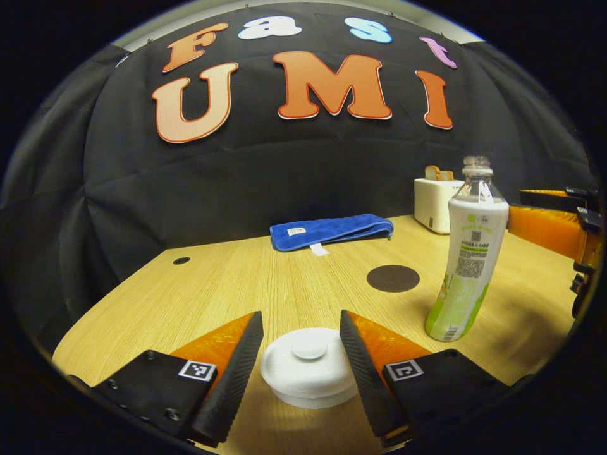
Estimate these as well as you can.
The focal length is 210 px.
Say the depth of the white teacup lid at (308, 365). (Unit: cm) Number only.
11.1
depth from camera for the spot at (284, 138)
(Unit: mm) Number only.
544
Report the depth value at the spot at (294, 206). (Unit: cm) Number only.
63.6
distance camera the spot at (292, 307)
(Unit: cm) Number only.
29.4
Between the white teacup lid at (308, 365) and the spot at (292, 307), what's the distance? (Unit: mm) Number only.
186
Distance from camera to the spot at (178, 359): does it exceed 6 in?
No.
